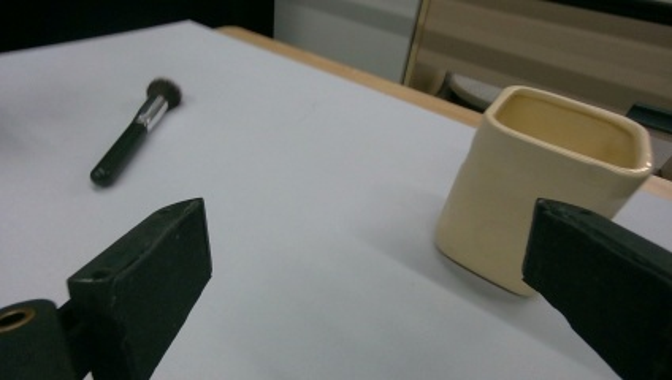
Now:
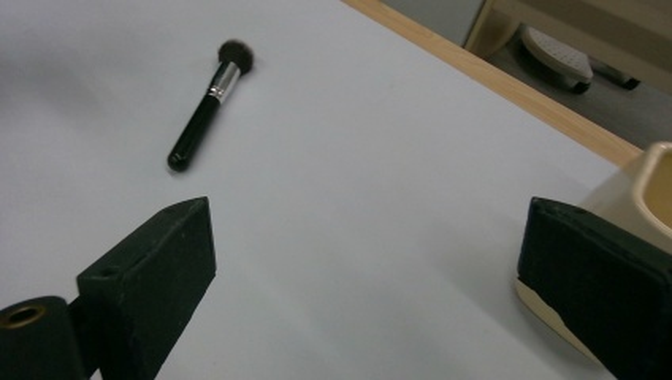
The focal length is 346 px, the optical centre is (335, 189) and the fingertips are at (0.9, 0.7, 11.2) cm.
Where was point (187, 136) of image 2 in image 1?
[112, 156]
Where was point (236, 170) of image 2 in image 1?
[163, 180]
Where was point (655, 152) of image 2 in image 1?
[506, 93]
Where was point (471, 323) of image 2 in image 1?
[398, 280]
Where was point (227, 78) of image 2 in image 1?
[155, 108]
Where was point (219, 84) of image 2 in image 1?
[146, 113]
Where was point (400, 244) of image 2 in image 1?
[326, 223]
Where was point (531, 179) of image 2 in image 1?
[445, 162]
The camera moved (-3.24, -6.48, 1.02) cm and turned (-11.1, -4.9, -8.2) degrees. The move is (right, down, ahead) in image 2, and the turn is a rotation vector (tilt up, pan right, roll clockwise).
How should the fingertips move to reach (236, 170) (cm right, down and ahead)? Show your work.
Same point in image 1: (163, 180)
Lens distortion: small
With the camera's turn undone = (163, 180) rotated by (11.1, 4.9, 8.2) degrees = (202, 91)
Disparity in y = 91 - 170 = -79 px
Pixels from centre = 91 - 189 = -98 px
Depth = (focal length · move down - pixels from centre · move ahead) / disparity = (346 · (-6.48) - (-98) · 1.02) / (-79) = (-2242.08 - (-99.96)) / (-79) = -2142.12 / (-79) = 27.1 cm
Right of the camera = (x - centre x) · depth / focal length = (236 - 335) · 27.1 / 346 = -7.8 cm
Down from the camera = (y - centre y) · depth / focal length = (170 - 189) · 27.1 / 346 = -1.5 cm
Offset = (right, down, depth) - fingertips = (-7.8, -1.5, 27.1) - (0.9, 0.7, 11.2) = (-8.7, -2.2, 15.9) cm
If I closed now, would that point be between the fingertips? no
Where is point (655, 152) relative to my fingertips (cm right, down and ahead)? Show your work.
Same point in image 1: (506, 93)
Lens distortion: small
With the camera's turn undone = (506, 93) rotated by (11.1, 4.9, 8.2) degrees = (578, 41)
Disparity in y = 41 - 152 = -111 px
Pixels from centre = 41 - 189 = -148 px
Depth = (focal length · move down - pixels from centre · move ahead) / disparity = (346 · (-6.48) - (-148) · 1.02) / (-111) = (-2242.08 - (-150.96)) / (-111) = -2091.12 / (-111) = 18.8 cm
Right of the camera ≈ 17.6 cm
Down from the camera ≈ -2.0 cm
Offset = (right, down, depth) - fingertips = (17.6, -2.0, 18.8) - (0.9, 0.7, 11.2) = (16.7, -2.7, 7.6) cm
If I closed now, would that point be between the fingertips? no
